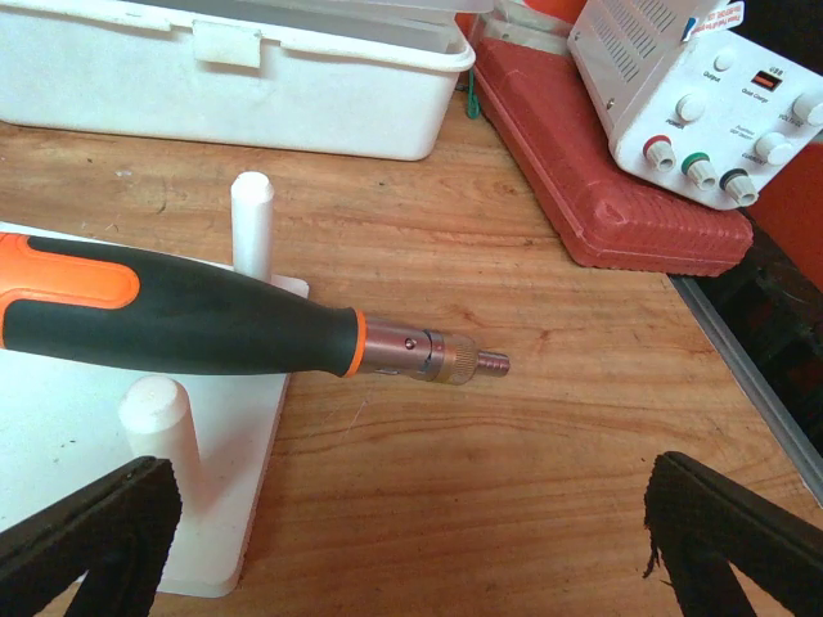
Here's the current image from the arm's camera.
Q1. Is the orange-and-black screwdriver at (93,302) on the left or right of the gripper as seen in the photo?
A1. left

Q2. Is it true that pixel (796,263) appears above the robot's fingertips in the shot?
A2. yes

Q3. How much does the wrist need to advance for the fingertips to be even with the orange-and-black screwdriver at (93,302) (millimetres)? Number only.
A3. 50

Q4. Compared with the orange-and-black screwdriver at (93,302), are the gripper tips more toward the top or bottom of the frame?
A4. bottom

